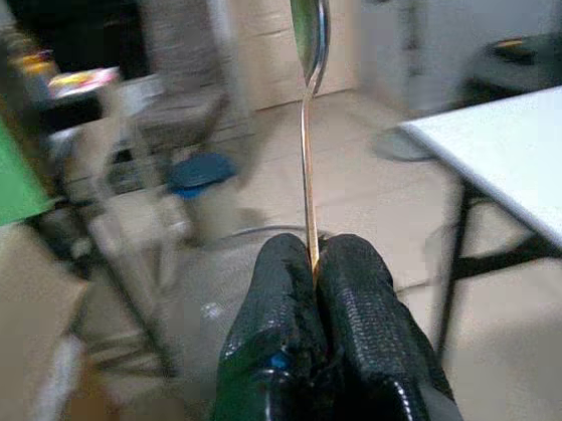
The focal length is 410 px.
Prompt: For this image, is the camera closer to the spot at pixel (307,268) or not, when compared with the spot at pixel (24,198)? (Y/N)
Response: Y

Prompt: What's the z-distance of the spot at pixel (511,167) from the camera (millimeters)? Roughly is fine. Just the number.
Response: 459

Prompt: camera to the spot at pixel (99,142) distance pls
Use millimeters. Roughly is fine. Just the number.
Response: 1006

Prompt: depth of the spot at pixel (545,225)
Use millimeters. Roughly is fine. Just the number.
Response: 373

Prompt: Please tell me the depth of the spot at pixel (274,252) as seen from the camera. Use millimeters. Roughly is fine. Just the number.
Response: 83

Prompt: Distance of the spot at pixel (351,289) from the lens (millimeters)? Roughly is fine. Just the number.
Response: 70

